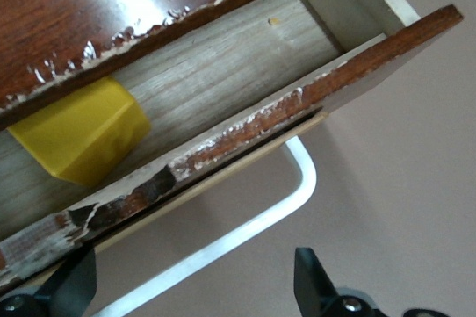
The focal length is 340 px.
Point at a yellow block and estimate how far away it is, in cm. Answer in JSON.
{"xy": [82, 135], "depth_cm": 14.9}
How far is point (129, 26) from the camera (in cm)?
12.1
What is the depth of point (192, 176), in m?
0.125
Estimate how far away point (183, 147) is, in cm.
12.2
